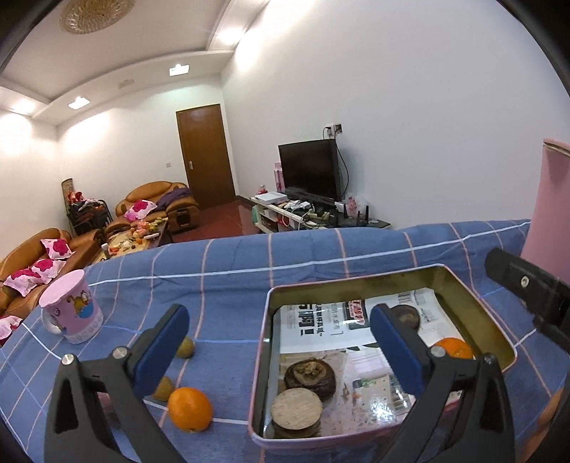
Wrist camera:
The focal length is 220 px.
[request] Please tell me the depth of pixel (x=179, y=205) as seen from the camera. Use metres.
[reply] 2.905m
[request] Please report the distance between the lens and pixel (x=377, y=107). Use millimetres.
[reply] 1040mm
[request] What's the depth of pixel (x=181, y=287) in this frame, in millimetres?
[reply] 269mm
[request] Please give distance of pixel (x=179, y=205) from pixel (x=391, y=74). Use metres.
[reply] 2.966m
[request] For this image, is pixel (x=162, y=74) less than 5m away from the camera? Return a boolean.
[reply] true
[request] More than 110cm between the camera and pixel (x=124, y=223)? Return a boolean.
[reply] true
